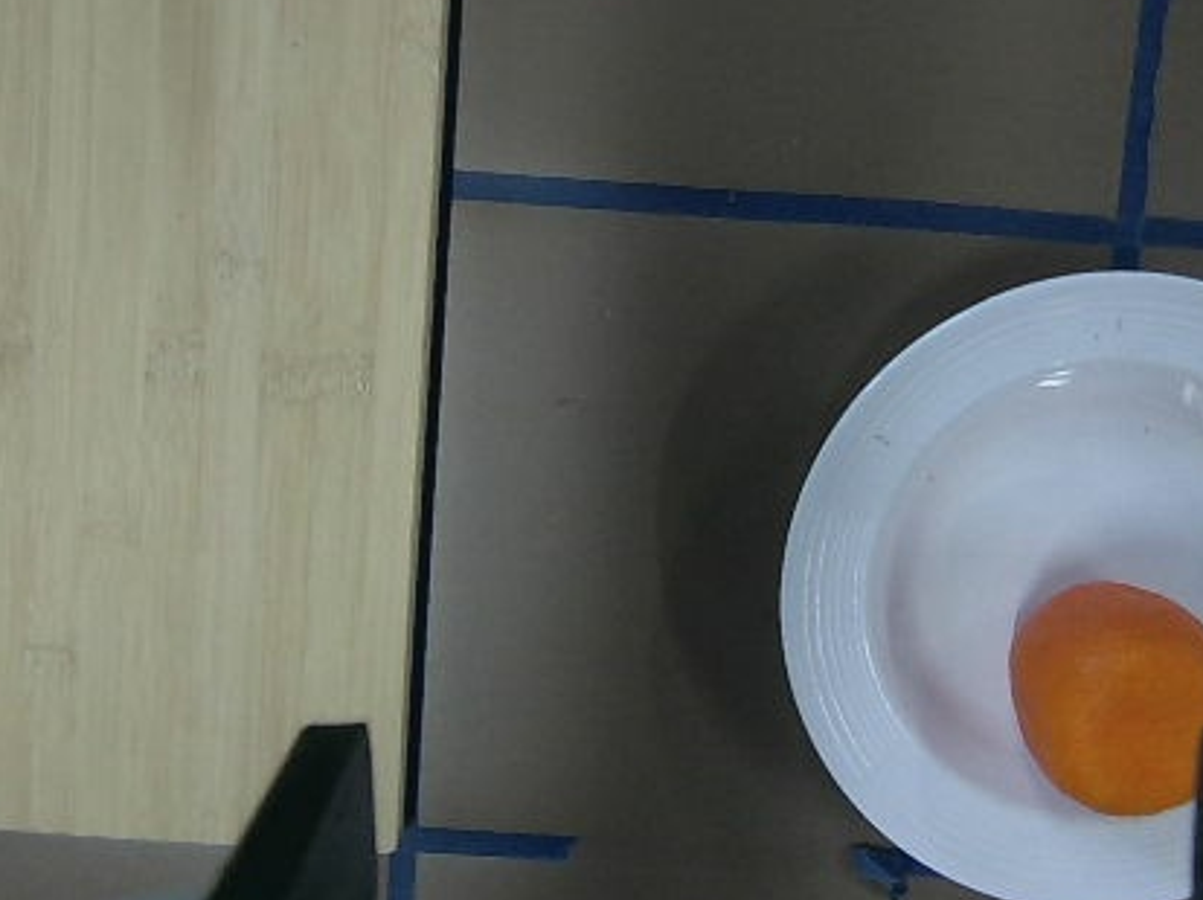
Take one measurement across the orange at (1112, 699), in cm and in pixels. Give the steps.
Actual size ~ 7.2 cm
Edge pixels: (1058, 788), (1172, 603)
Apparent size = sqrt((1172 - 1058)**2 + (788 - 603)**2) = 217 px
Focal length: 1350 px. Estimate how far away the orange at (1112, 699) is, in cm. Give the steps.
Distance from the camera = focal length * actual size / apparent size = 1350 * 7.2 / 217 = 44.8 cm
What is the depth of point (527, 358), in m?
0.474
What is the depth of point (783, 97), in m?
0.465
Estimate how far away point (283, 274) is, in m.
0.458
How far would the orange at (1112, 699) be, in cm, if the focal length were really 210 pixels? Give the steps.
Distance from the camera = focal length * actual size / apparent size = 210 * 7.2 / 217 = 7.0 cm
